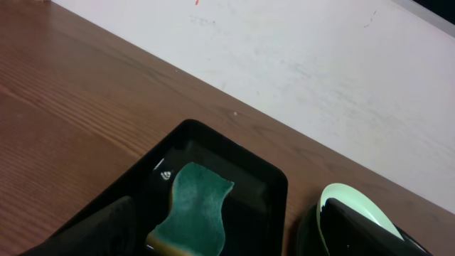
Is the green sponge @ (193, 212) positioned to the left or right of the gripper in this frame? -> left
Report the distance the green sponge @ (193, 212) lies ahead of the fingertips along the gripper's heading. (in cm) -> 11.5
